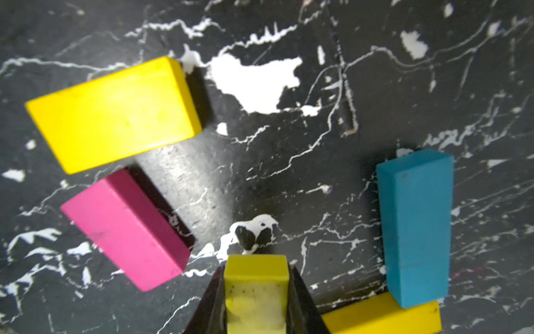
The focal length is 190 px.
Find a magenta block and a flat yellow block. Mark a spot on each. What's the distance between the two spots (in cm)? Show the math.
Magenta block: at (127, 228), depth ≈ 9.3 cm
Flat yellow block: at (116, 112), depth ≈ 7.6 cm
Gap across the image ≈ 5.0 cm
Depth gap = 9.3 - 7.6 = 1.7 cm
Distance = √(gap across the image² + depth gap²) = √(5.0² + 1.7²) = 5.3 cm
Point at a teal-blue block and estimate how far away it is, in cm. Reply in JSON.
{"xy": [416, 225], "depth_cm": 9.9}
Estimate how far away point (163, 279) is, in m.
0.10
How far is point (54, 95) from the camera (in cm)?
7.3
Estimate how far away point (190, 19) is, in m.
0.08
